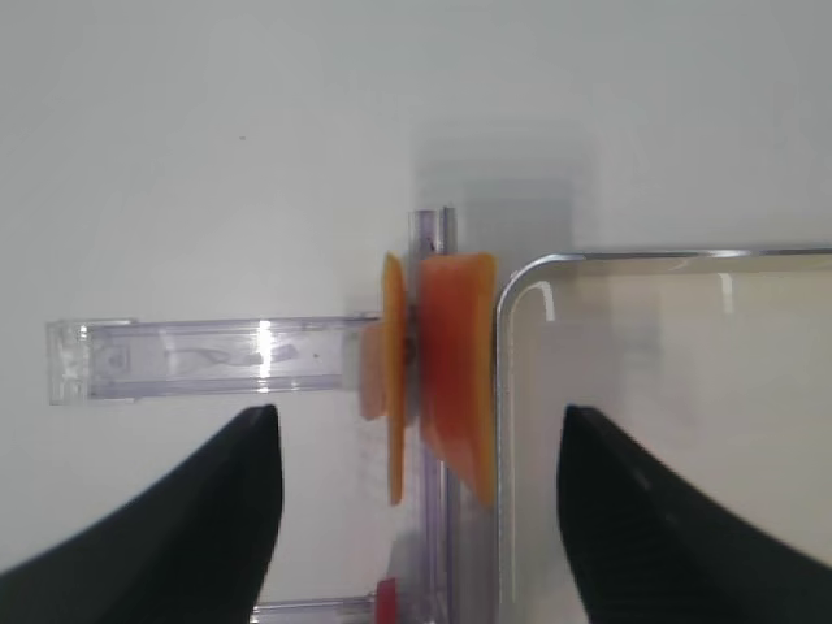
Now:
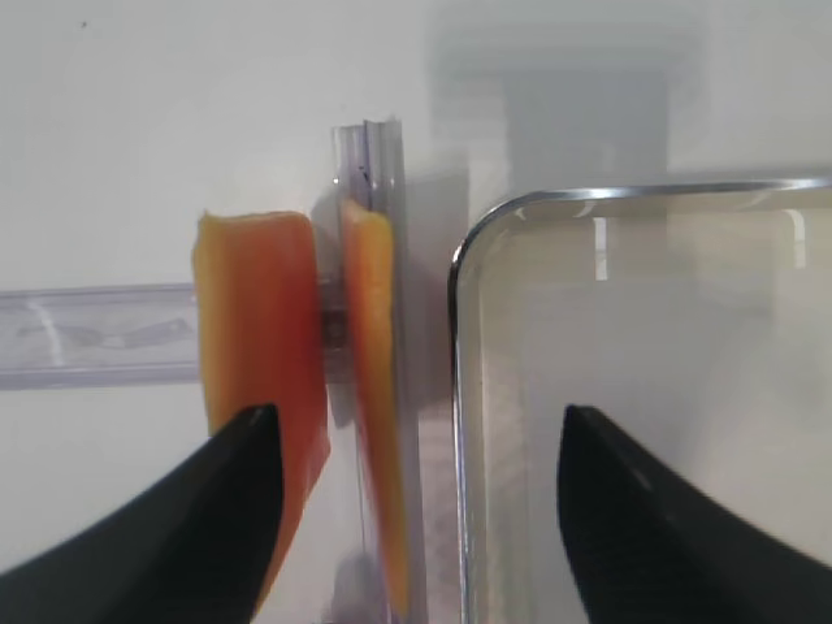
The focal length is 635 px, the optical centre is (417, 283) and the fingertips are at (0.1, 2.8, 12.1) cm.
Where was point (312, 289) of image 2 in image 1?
[402, 321]
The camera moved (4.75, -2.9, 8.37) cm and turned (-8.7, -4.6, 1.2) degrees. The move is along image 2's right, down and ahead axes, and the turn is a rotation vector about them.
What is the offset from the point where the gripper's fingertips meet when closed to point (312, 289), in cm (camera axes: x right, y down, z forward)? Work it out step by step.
Match in image 1: (402, 321)
Lens distortion: small
With the camera's turn undone = (402, 321) rotated by (8.7, 4.6, -1.2) degrees = (453, 224)
Parallax in x = 453 - 312 = 141 px
Pixels from centre = 453 - 417 = 36 px
Depth = (focal length × move right - pixels from centre × move ahead) / parallax = (635 × 4.75 - 36 × 8.37) / 141 = (3016.25 - 301.32) / 141 = 2714.93 / 141 = 19.3 cm
Right of the camera = (x - centre x) × depth / focal length = (312 - 417) × 19.3 / 635 = -3.2 cm
Down from the camera = (y - centre y) × depth / focal length = (289 - 283) × 19.3 / 635 = 0.2 cm
Offset = (right, down, depth) - fingertips = (-3.2, 0.2, 19.3) - (0.1, 2.8, 12.1) = (-3.3, -2.6, 7.2) cm
Between the fingers? no
